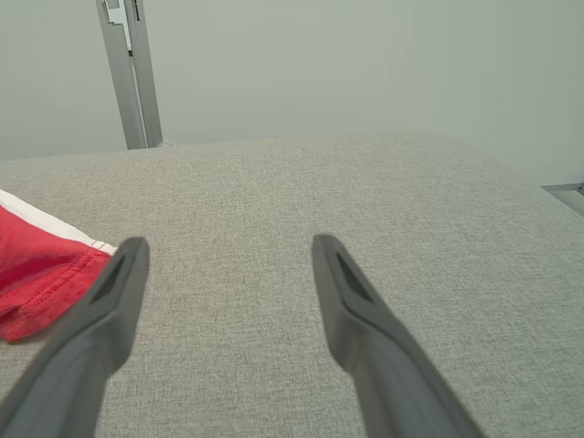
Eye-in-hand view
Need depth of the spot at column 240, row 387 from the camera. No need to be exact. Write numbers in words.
twenty-one centimetres
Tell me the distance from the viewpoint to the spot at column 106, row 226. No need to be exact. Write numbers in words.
thirty-one centimetres
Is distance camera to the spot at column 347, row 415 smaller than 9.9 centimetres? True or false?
false
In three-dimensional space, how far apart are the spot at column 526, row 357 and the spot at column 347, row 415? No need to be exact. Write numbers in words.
eleven centimetres
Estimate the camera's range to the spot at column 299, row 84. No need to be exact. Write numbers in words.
seventy-nine centimetres
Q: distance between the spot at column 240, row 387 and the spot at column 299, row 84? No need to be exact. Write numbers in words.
sixty-eight centimetres
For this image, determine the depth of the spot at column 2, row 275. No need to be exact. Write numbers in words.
twenty centimetres
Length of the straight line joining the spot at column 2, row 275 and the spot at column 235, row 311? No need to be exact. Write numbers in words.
fourteen centimetres
